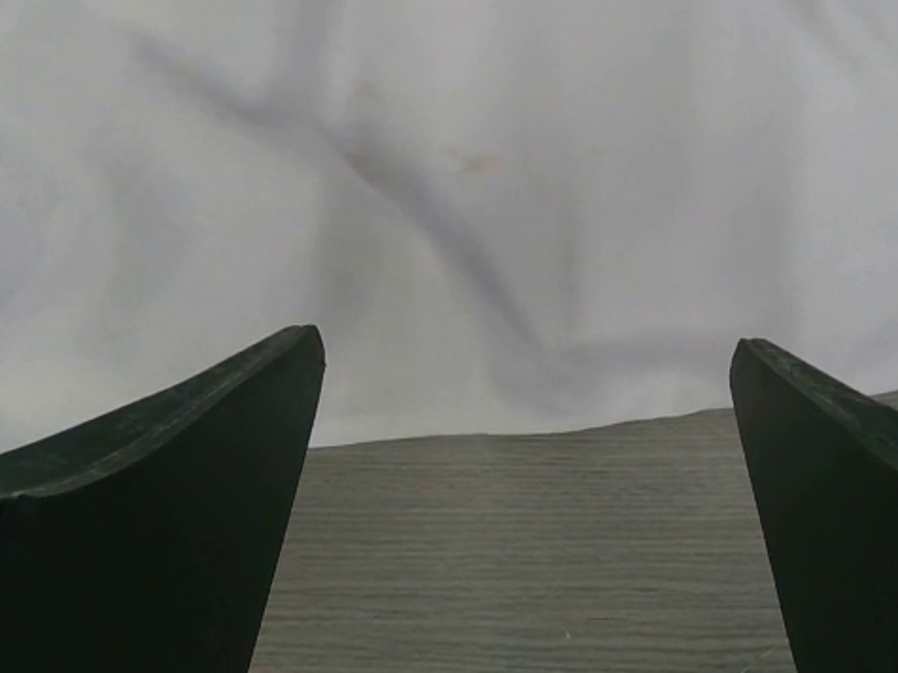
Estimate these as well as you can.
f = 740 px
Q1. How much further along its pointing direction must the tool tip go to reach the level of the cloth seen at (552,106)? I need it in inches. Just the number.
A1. 5

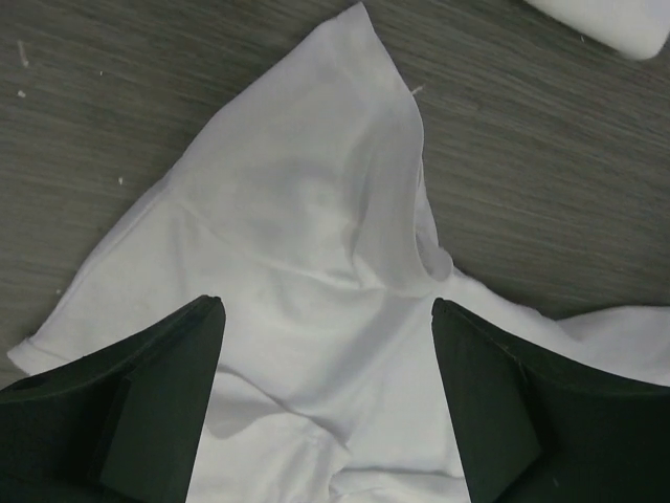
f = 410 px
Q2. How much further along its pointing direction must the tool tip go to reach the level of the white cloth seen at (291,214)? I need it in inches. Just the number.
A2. 3

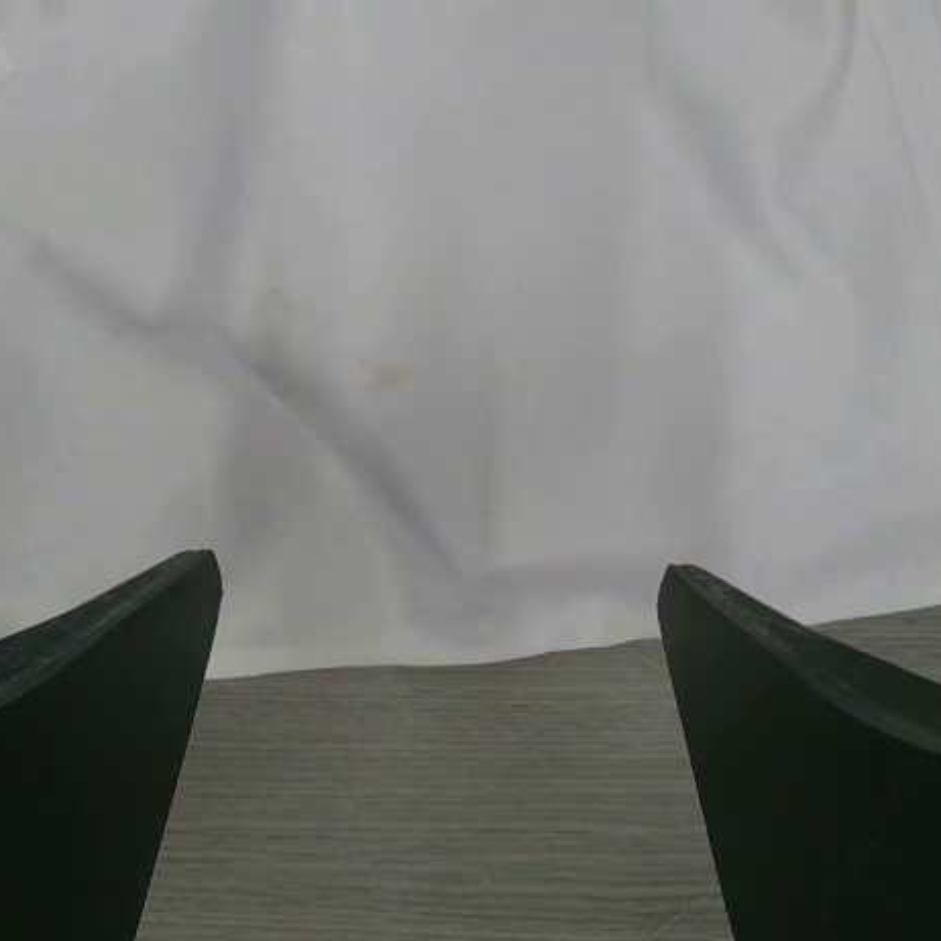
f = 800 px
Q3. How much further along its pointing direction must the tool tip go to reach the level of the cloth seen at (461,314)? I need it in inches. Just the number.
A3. 5

